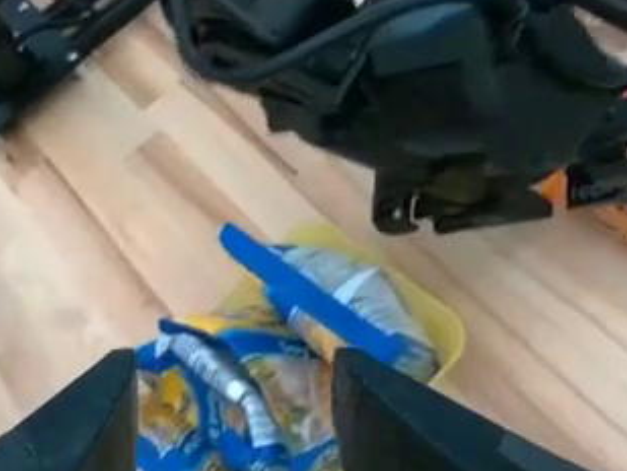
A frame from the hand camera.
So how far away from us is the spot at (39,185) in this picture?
Its depth is about 22.2 in.
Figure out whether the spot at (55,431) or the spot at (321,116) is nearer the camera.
the spot at (55,431)
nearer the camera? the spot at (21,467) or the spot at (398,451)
The spot at (21,467) is closer to the camera.
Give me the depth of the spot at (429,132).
11.4 in or so.
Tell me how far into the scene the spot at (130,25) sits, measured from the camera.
About 25.0 in from the camera.
